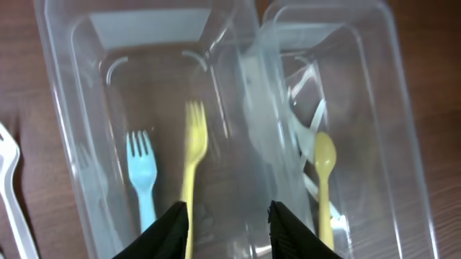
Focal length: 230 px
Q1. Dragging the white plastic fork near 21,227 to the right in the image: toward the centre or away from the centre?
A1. Toward the centre

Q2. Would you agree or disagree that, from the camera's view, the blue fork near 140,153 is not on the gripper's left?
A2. Disagree

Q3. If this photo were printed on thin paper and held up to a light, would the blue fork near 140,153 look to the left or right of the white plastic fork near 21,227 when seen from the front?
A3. Right

